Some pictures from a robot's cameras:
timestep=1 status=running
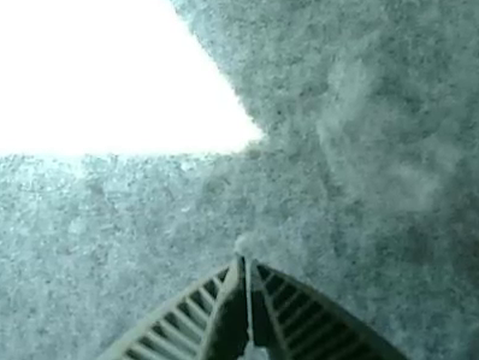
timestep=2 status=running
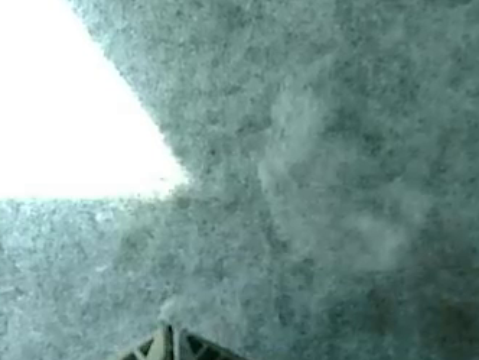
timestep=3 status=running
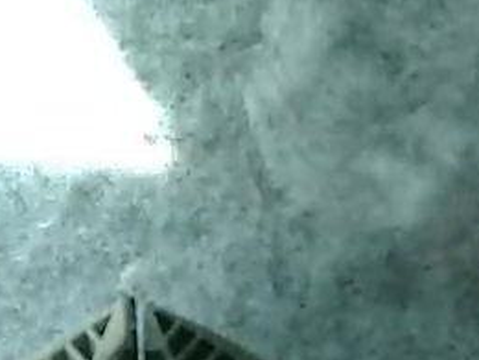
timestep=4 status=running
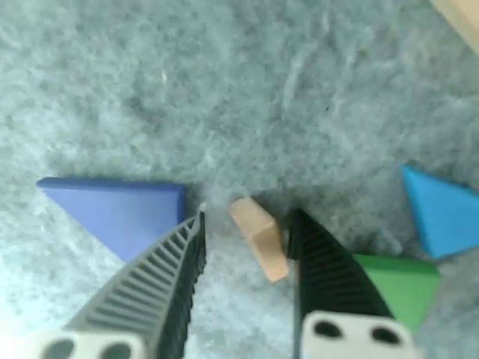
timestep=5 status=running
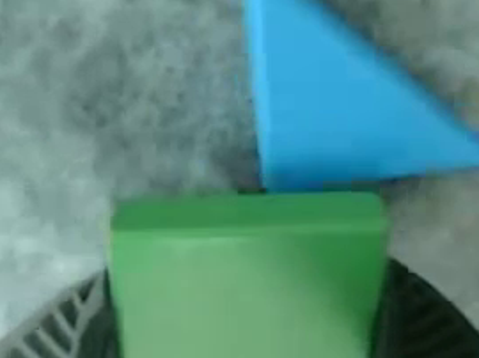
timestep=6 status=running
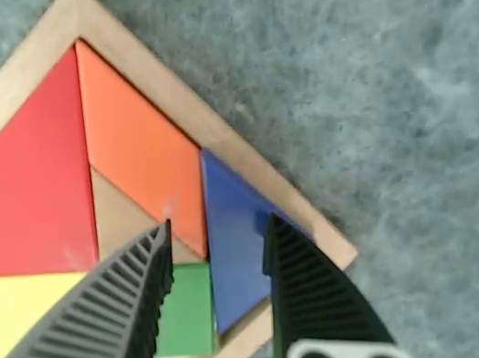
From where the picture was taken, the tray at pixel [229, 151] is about 0.13 m away.
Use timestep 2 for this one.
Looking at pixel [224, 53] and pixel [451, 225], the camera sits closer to pixel [451, 225].
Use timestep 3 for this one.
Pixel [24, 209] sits 0.16 m from the camera.
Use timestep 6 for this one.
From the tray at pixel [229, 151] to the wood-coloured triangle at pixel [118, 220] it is 0.04 m.
